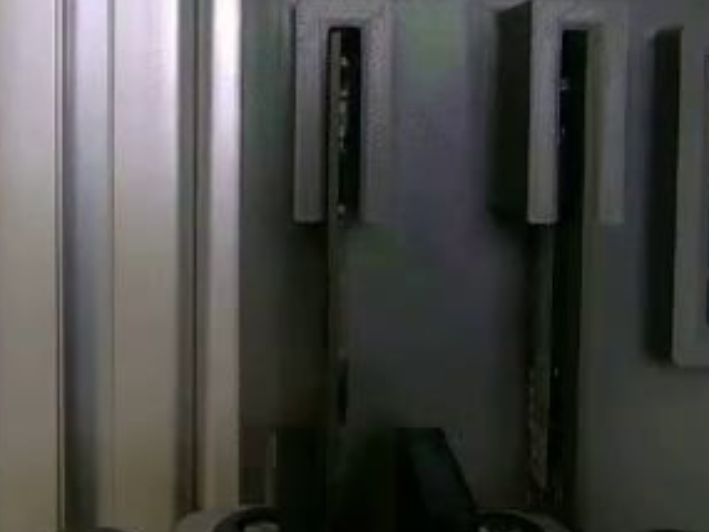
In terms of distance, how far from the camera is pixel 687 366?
17.5 centimetres

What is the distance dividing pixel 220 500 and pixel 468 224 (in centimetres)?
7.0

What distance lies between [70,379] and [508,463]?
0.270ft

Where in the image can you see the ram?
(339, 274)

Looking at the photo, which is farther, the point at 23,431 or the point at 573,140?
the point at 23,431

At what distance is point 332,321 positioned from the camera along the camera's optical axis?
0.15 meters

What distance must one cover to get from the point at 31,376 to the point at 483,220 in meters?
0.09

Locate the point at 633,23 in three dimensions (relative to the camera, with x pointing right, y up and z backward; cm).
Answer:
(4.9, 4.3, -17.3)

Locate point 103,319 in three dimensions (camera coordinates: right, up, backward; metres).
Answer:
(-0.048, -0.010, -0.185)

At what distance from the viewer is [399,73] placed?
171 mm

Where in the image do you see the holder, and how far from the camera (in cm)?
(605,125), 15.4 cm

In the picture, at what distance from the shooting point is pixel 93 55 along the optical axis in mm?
176

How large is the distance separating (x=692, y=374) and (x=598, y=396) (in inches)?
0.69

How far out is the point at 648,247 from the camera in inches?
7.04

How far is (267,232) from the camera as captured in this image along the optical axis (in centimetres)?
17.5

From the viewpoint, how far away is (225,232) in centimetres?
18.1

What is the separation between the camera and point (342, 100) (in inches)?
5.90
